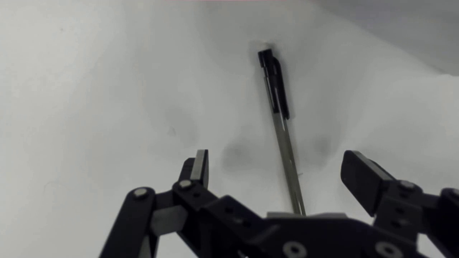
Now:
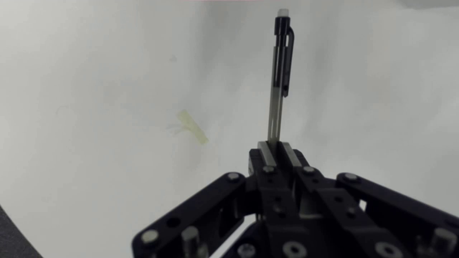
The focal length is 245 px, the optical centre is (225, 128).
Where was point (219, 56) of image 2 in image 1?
[223, 128]
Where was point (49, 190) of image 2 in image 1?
out of view
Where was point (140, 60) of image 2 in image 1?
[135, 133]
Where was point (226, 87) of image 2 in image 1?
[231, 162]
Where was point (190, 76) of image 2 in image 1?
[190, 150]
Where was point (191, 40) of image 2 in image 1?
[191, 112]
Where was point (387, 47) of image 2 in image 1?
[423, 116]
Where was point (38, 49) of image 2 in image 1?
[28, 124]
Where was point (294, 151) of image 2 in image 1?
on the gripper
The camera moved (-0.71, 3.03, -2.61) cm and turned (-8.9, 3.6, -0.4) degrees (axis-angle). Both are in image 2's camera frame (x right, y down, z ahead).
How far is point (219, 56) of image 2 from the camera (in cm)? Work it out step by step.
In image 1: (223, 128)
Lens distortion: small
With the camera's turn undone = (223, 128) rotated by (8.9, -3.6, 0.4) degrees = (208, 90)
Shift in y = 90 − 56 = 34 px
Pixels from centre = 90 − 128 = -38 px
Depth = (focal length × move down − pixels from centre × move ahead) ÷ shift = (245 × 3.03 − (-38) × (-2.61)) ÷ 34 = (742.35 − 99.18) ÷ 34 = 643.17 ÷ 34 = 18.9 cm
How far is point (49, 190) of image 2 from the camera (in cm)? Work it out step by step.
In image 1: out of view, so can't triangulate
Depth ≈ 24.7 cm
